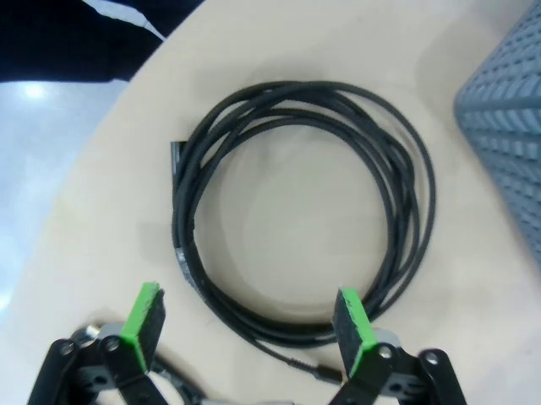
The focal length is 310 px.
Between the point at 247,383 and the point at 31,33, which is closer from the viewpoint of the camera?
the point at 247,383

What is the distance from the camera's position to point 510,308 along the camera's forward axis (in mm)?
192

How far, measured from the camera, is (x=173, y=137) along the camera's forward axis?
0.182 metres

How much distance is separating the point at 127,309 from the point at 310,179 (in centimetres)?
17.4

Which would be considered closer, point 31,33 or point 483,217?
point 483,217

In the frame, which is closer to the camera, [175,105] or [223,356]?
[175,105]

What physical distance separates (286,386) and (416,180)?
0.619 feet

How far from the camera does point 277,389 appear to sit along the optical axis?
0.744 ft

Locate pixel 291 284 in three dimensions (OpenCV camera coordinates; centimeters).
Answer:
(1.4, 5.0, 20.0)

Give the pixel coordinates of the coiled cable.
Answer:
(304, 90)

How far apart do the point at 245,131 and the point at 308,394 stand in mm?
213

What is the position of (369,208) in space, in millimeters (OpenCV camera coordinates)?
(61, 0, 183)

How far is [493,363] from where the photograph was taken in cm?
20.7

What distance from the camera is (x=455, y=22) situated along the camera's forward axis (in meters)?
0.147

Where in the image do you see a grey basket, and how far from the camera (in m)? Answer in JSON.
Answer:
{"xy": [507, 118], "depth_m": 0.106}

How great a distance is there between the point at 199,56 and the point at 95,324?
233mm

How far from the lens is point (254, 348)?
0.217 metres

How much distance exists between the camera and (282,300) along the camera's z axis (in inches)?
8.02

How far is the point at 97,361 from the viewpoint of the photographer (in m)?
0.080
